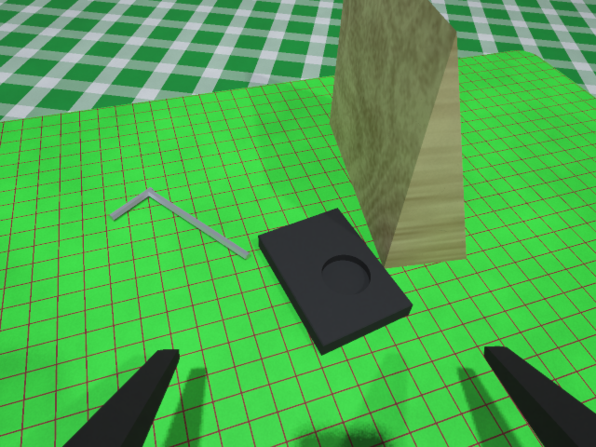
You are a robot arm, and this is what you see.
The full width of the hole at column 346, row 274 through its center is 2.3 centimeters.
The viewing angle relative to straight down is 42°.
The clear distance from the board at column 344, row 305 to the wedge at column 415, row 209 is 0.4 centimeters.
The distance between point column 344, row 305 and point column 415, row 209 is 5.3 centimeters.
